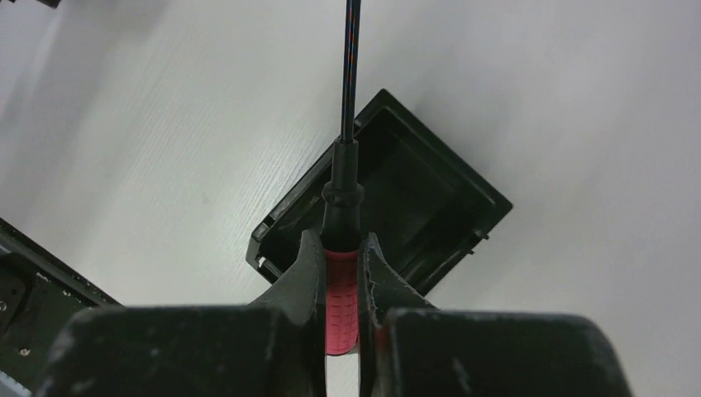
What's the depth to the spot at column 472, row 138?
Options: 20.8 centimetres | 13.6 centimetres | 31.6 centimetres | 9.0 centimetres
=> 31.6 centimetres
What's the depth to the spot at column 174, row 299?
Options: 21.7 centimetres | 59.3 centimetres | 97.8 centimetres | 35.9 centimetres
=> 35.9 centimetres
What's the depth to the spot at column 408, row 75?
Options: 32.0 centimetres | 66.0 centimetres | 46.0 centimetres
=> 32.0 centimetres
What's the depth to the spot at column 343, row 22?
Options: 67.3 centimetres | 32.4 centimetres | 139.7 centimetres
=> 32.4 centimetres
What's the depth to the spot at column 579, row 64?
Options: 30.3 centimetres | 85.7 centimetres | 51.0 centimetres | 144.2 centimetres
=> 30.3 centimetres
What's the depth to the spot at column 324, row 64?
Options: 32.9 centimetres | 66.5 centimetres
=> 32.9 centimetres
